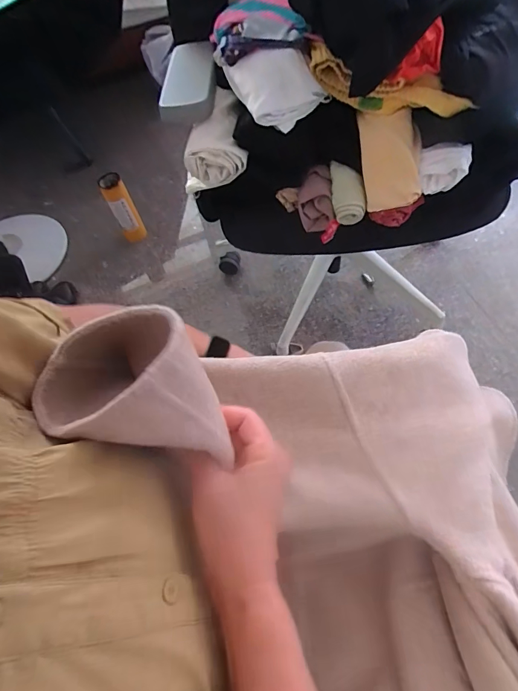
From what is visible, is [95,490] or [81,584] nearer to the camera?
[81,584]

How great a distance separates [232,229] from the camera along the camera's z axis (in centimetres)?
71.7

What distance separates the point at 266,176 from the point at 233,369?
428mm

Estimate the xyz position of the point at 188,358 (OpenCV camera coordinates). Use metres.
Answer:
(-0.043, 0.008, 0.239)

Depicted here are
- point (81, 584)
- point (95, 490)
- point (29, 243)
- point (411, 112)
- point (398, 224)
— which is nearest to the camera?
point (81, 584)

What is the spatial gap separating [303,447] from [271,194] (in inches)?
19.11

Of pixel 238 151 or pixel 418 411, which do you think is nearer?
pixel 418 411

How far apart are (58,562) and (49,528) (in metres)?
0.017

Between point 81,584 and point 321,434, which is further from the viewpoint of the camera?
point 321,434

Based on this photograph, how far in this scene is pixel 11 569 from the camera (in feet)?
0.543

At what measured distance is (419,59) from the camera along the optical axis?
54.4cm

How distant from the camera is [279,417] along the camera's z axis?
1.154 feet

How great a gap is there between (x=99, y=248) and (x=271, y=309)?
695 mm

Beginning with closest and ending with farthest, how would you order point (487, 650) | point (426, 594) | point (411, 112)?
1. point (487, 650)
2. point (426, 594)
3. point (411, 112)

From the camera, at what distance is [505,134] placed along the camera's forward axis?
0.582 m

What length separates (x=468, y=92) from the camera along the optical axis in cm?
54.7

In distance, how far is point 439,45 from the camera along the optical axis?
1.739 ft

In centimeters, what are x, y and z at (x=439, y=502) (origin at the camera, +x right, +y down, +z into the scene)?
(14.6, 12.7, 31.9)

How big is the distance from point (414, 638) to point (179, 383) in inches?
11.80

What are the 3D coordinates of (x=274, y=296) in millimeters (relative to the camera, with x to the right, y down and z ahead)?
(46, -146, 1166)

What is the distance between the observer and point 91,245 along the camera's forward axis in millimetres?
1408

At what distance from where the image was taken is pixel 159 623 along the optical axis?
21.0 cm

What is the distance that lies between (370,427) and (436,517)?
0.085m
